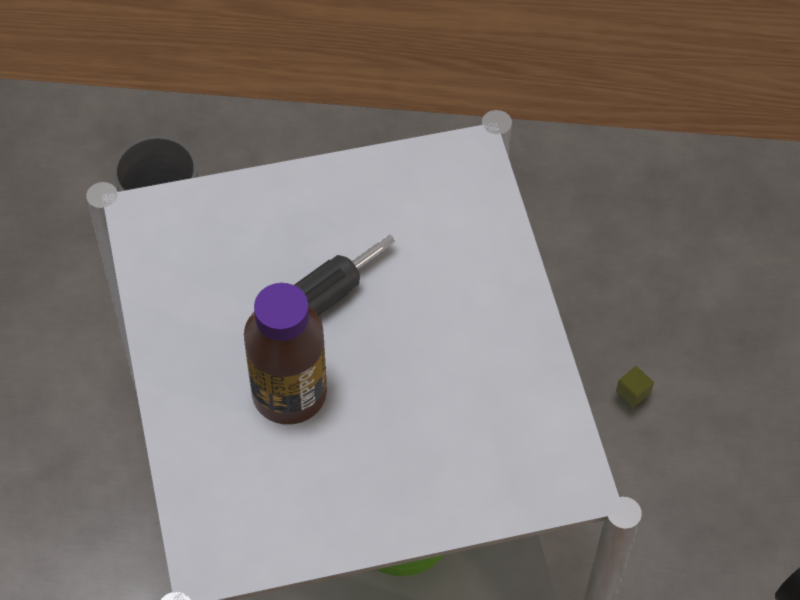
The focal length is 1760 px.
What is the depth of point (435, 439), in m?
1.04
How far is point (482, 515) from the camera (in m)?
1.02
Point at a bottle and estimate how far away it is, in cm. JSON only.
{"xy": [285, 355], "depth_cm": 98.4}
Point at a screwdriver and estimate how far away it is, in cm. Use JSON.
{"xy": [337, 277], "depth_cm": 107.4}
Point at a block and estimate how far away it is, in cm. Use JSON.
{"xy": [634, 386], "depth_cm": 136.0}
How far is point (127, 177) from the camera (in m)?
1.38
